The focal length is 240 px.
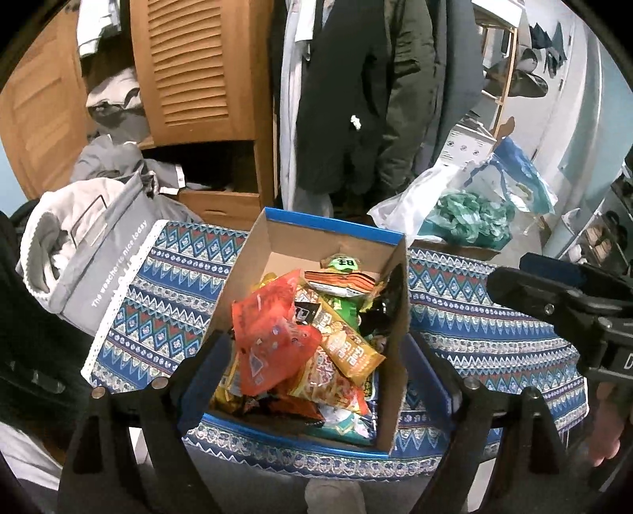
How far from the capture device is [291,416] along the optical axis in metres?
0.25

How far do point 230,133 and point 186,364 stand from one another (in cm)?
69.3

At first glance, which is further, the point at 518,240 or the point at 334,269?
the point at 518,240

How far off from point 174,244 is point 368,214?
470 millimetres

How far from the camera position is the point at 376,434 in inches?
9.04

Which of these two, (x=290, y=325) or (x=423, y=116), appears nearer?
(x=290, y=325)

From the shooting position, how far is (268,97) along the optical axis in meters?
0.58

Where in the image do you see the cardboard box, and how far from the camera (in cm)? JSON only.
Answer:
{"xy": [252, 277], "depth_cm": 37.6}

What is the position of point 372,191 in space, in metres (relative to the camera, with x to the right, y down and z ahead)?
(0.155, -0.202, 0.623)

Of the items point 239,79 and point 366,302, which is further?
point 239,79

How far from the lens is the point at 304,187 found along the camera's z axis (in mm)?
603

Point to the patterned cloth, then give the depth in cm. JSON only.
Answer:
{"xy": [494, 328], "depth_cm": 38.3}

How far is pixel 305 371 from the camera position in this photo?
24.7cm

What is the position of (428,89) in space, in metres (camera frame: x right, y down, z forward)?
(0.240, -0.374, 0.370)

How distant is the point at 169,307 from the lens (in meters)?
0.38

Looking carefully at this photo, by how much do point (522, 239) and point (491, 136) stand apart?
0.90m

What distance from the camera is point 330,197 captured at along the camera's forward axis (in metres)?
0.88

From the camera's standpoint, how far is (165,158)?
2.488 ft

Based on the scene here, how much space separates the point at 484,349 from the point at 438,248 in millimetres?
304
